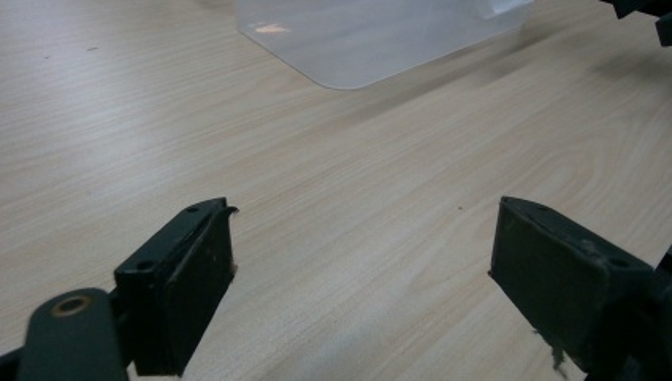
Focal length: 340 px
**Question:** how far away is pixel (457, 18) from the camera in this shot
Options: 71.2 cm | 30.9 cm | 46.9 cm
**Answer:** 30.9 cm

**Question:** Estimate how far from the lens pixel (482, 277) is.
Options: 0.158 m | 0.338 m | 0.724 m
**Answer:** 0.158 m

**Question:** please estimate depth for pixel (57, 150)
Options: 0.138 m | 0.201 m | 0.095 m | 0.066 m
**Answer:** 0.201 m

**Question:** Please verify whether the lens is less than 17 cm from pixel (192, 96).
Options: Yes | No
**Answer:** No

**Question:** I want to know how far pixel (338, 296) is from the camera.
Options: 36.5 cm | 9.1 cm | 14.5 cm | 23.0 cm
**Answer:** 14.5 cm

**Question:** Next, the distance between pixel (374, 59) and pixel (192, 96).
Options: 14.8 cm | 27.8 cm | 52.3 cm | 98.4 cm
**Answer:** 14.8 cm

